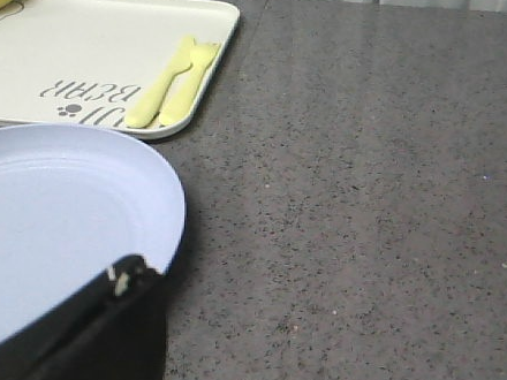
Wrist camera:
What is the projected distance from the fingertips to the pale yellow utensil at (x=138, y=116) along the approach direction (centimeters)? Round it. Say it as you would aloud.
thirty-six centimetres

Under 90 centimetres from my fingertips to the plate at (x=67, y=199)? Yes or no?
yes

